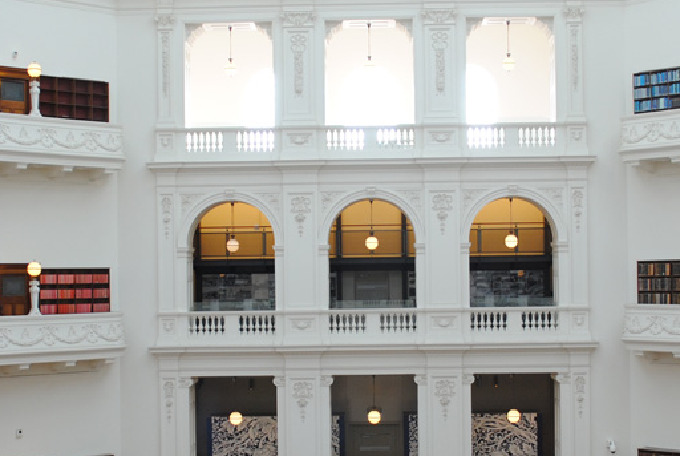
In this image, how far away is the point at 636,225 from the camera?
59.7ft

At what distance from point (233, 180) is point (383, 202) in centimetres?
373

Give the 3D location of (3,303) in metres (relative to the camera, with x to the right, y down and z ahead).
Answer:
(-5.51, 1.25, 17.30)

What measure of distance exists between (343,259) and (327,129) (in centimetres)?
356

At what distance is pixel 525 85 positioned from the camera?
25.6m

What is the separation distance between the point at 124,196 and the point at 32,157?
6.61ft

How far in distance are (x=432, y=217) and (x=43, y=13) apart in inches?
295

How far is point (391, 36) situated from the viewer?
25545mm

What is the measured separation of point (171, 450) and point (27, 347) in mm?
3160

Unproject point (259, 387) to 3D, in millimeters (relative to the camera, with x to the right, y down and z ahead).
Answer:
(-1560, 3109, 20440)

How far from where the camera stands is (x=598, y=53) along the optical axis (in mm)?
18494

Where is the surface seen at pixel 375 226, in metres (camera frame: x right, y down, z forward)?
(0.71, -0.02, 21.23)

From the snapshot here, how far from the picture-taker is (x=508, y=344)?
18114 mm

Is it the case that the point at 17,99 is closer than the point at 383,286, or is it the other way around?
the point at 17,99

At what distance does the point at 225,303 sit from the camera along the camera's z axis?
21126 mm

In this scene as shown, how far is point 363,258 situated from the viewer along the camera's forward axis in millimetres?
21051

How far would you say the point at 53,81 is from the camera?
710 inches

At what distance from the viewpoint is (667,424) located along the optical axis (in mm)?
17743

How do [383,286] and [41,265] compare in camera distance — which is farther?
[383,286]

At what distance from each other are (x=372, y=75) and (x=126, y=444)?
37.5ft

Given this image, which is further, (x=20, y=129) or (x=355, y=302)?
(x=355, y=302)
